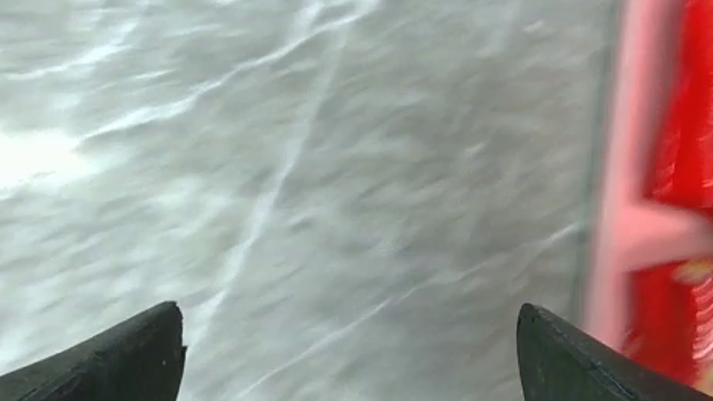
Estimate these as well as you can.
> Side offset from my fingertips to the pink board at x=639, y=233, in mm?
To line the gripper up with the pink board at x=639, y=233, it needs to move 160 millimeters to the right.
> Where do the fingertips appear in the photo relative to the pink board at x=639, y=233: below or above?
In the photo, the fingertips are below the pink board at x=639, y=233.
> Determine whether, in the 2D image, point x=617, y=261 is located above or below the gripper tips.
In the 2D image, point x=617, y=261 is above the gripper tips.
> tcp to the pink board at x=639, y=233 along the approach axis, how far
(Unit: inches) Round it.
Along the gripper's pointing direction, the pink board at x=639, y=233 lies ahead of the fingertips by 6 inches.
